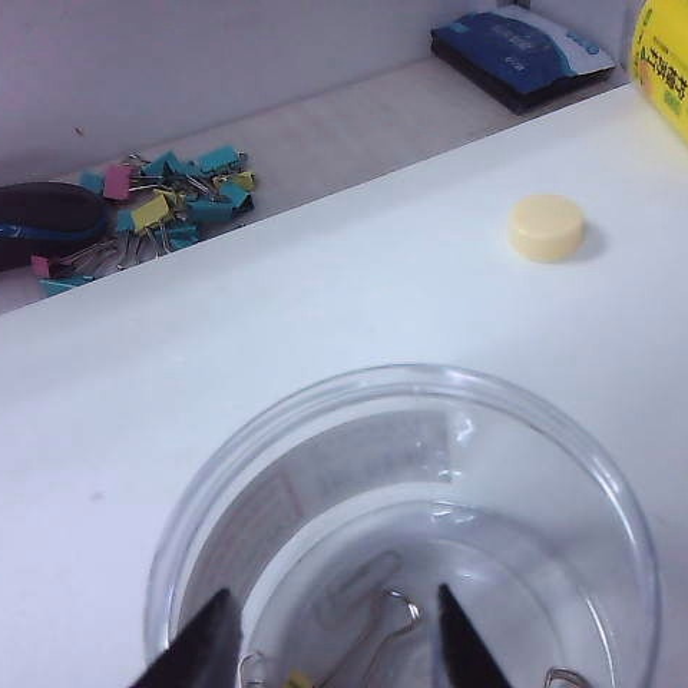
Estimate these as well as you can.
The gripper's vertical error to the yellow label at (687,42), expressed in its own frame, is 1.6 inches up.
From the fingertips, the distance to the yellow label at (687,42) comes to 12.2 inches.
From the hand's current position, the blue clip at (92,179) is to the left.
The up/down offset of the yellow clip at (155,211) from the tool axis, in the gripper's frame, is 2.4 inches down.
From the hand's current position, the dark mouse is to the left.
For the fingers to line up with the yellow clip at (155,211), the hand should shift 6.0 inches left.
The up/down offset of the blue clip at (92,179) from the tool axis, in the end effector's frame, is 2.5 inches down.
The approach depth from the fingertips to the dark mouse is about 12.1 inches.
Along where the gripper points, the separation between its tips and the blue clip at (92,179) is 15.2 inches.
